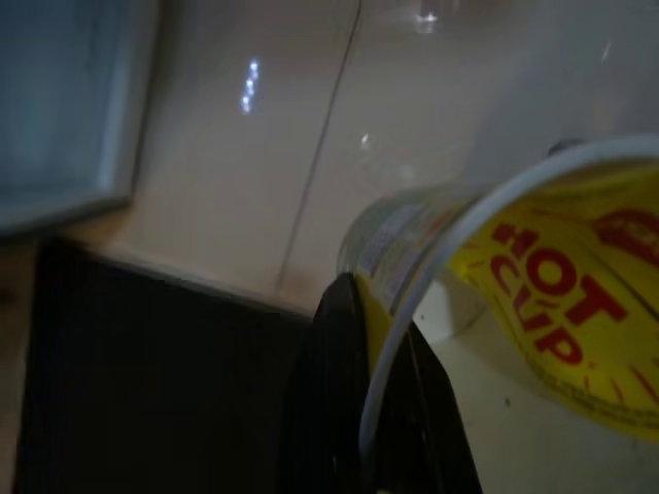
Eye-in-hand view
<question>Find the distance between the point at (332, 82) and the camera. [cm] Digits only.</question>
<answer>51.1</answer>
<question>What's the as-the-crow-flies distance from the point at (302, 213) to the point at (145, 179)? [cm] Digits only.</question>
<answer>20.9</answer>
<question>Depth to the point at (397, 108), please. [cm] Digits only.</question>
<answer>53.7</answer>
<question>the camera and the point at (145, 179) less than 30 centimeters apart? True or false?</question>
<answer>False</answer>
<question>what is distance between the point at (134, 59) and the point at (320, 166)
[cm] Digits only.</question>
<answer>24.2</answer>
<question>What depth would a depth sensor at the camera report for the point at (134, 59)? [cm] Digits only.</question>
<answer>43.7</answer>
